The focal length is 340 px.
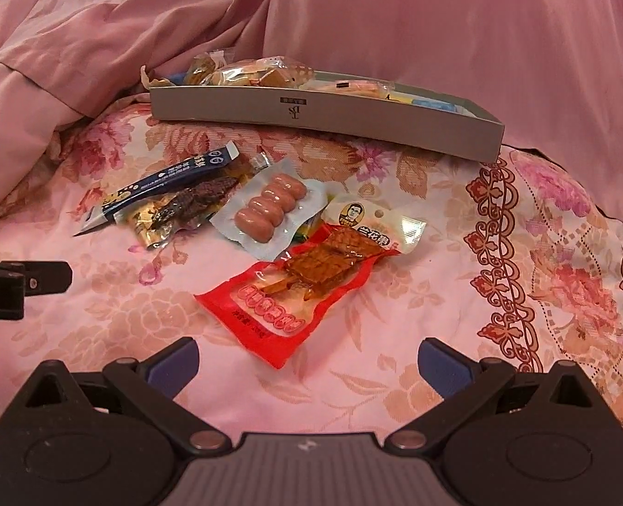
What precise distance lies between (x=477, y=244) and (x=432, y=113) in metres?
0.117

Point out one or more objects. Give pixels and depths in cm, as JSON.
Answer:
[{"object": "floral bedspread", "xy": [398, 376], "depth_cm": 17.6}]

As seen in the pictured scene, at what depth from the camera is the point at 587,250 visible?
0.798 feet

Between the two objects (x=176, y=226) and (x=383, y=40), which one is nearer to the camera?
(x=176, y=226)

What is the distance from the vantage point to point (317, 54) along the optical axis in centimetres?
47.7

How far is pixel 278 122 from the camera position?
289 mm

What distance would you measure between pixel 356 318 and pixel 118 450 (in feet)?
0.581

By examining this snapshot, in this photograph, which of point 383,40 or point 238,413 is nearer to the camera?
point 238,413

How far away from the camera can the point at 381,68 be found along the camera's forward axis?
0.482 metres

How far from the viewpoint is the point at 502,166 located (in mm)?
281

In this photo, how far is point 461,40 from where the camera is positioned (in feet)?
1.431

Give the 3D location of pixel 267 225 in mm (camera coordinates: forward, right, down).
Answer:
(259, -34, -21)

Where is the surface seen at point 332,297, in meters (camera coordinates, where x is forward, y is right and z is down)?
(0.208, 0.013, 0.027)

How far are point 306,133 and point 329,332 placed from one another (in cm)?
18.5

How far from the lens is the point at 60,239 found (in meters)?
0.251

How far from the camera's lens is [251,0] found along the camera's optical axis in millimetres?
447

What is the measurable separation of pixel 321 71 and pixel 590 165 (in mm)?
471

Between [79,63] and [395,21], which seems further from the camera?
[395,21]
